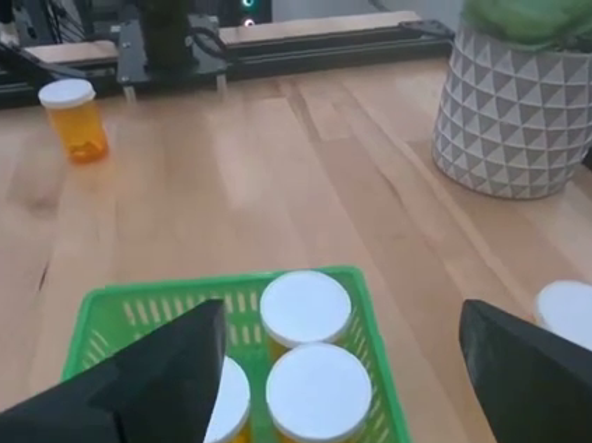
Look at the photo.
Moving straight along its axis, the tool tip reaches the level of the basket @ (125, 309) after 0.127 m.
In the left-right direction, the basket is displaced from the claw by 0.109 m to the left.
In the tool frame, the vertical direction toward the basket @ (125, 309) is down.
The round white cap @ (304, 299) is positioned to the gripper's left.
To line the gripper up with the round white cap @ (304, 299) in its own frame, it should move 0.010 m to the left and 0.047 m down.
